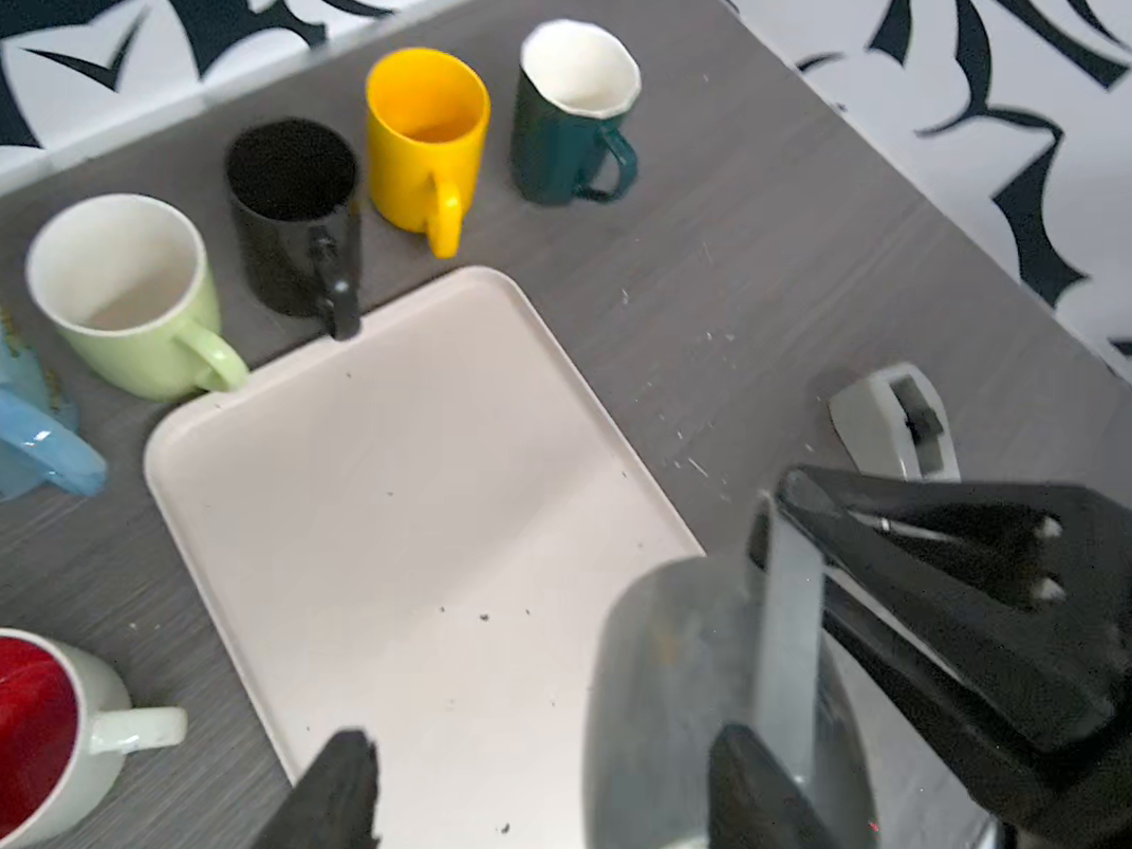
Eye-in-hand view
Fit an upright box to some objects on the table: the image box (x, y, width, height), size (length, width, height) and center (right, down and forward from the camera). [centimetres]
- black mug: [225, 118, 136, 221]; [12.6, 7.7, 9.6]; [-17.5, -10.7, 44.6] cm
- dark green mug: [512, 20, 130, 186]; [10.4, 9.0, 11.3]; [0.5, -20.8, 52.7] cm

